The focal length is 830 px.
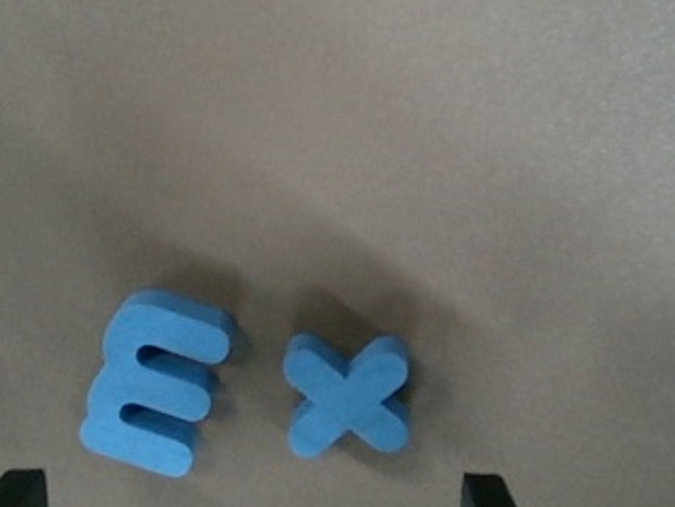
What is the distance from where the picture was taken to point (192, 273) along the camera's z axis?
16.2 centimetres

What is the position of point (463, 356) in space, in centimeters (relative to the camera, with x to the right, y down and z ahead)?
(2.5, 2.0, 16.6)

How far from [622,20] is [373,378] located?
0.260 ft

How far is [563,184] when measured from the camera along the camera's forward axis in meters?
0.153

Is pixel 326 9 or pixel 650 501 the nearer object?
pixel 326 9

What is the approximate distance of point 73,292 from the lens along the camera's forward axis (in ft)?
0.539

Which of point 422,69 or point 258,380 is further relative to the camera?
point 258,380

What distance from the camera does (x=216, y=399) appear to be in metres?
0.171

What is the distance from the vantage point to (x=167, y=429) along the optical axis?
0.556ft

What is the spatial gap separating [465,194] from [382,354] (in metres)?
0.034

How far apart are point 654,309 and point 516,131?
4.5 cm

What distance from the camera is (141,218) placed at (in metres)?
0.158

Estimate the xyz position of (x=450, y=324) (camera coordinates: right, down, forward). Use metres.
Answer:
(0.022, 0.014, 0.164)

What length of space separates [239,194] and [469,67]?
0.159ft

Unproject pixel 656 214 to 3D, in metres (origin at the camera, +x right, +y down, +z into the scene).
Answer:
(0.059, -0.007, 0.155)

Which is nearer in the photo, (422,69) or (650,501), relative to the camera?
(422,69)

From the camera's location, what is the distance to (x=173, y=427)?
17.0 cm

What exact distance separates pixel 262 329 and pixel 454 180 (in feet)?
0.157

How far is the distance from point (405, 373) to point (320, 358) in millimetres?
17

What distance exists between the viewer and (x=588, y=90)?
14.8 centimetres

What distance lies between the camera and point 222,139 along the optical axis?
0.153 m
